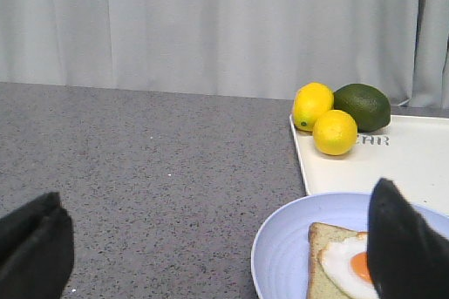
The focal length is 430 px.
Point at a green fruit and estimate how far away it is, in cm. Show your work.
Position in the image: (361, 100)
Edges: (344, 86), (384, 125)
Size in pixels = √((384 - 344)² + (125 - 86)²) = 56 px
True size ≈ 8.3 cm
Distance = focal length × true size / size in pixels = 430 × 8.3 / 56 = 63.7 cm
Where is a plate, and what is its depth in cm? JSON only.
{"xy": [281, 245], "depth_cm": 39.5}
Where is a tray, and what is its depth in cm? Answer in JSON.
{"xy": [448, 164], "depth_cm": 58.3}
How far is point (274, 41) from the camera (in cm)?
72.8
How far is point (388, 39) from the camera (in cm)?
72.3
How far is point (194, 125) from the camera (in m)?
0.650
